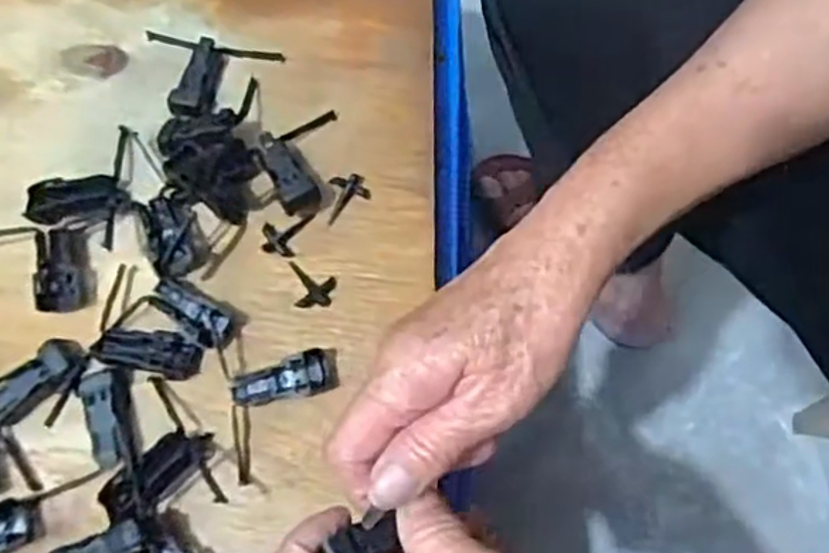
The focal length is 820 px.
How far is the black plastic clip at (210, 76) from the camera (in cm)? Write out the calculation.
Endpoints: (148, 41), (282, 54)
Real size ≈ 8.0 cm
Apparent size = √((282 − 148)² + (54 − 41)²) = 135 px
Depth = focal length × real size ÷ apparent size = 820 × 8.0 ÷ 135 = 48.6 cm
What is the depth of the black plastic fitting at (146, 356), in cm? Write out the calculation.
Endpoints: (97, 339), (201, 365)
Real size ≈ 5.5 cm
Apparent size = √((201 − 97)² + (365 − 339)²) = 107 px
Depth = focal length × real size ÷ apparent size = 820 × 5.5 ÷ 107 = 42.1 cm
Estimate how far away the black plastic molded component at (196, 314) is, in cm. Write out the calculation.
Endpoints: (158, 281), (234, 339)
Real size ≈ 5.0 cm
Apparent size = √((234 − 158)² + (339 − 281)²) = 96 px
Depth = focal length × real size ÷ apparent size = 820 × 5.0 ÷ 96 = 42.7 cm
